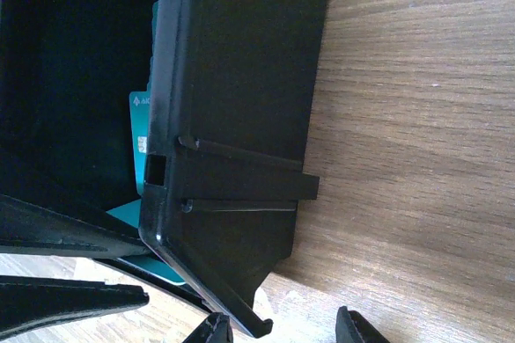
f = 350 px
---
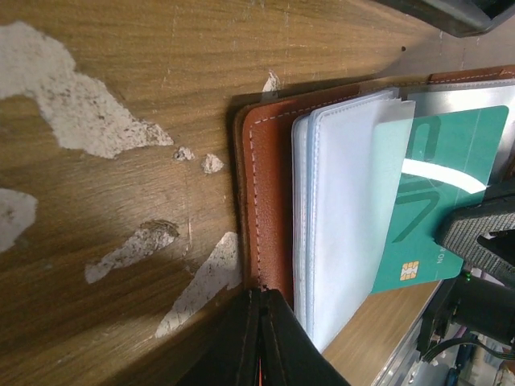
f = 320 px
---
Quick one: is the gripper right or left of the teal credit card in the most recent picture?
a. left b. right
a
